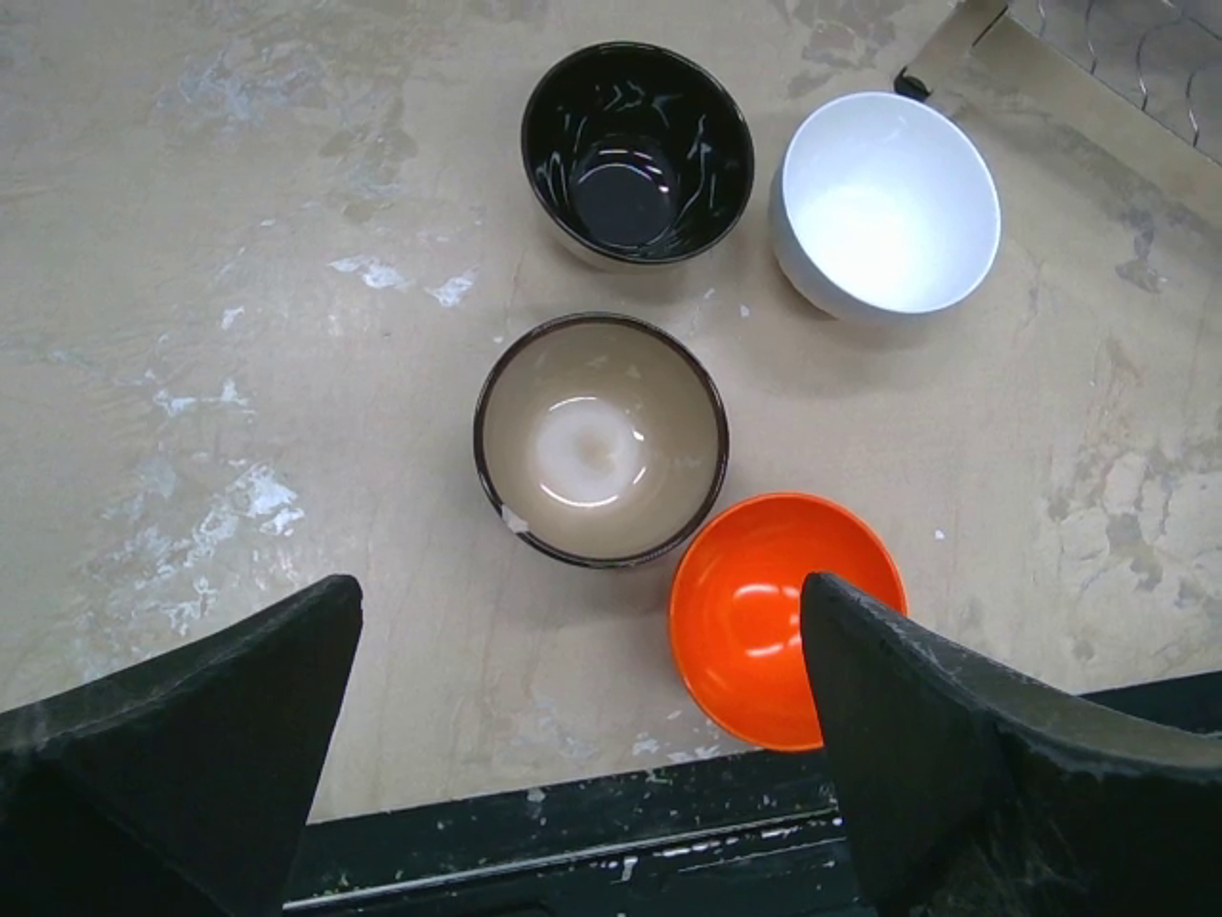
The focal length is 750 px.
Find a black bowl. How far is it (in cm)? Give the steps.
Location: (638, 157)
Edges: (524, 153), (753, 153)
Span in pixels = 753 − 524 = 229 px
Physical span ≈ 11.0 cm
Distance = focal length × physical span / span in pixels = 750 × 11.0 / 229 = 36.0 cm
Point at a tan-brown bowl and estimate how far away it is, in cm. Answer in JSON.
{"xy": [600, 419], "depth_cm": 37.2}
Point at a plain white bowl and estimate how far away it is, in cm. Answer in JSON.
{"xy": [884, 211], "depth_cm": 40.8}
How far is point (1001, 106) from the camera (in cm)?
46.6
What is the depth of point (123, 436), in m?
0.340
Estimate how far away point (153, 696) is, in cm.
8.8
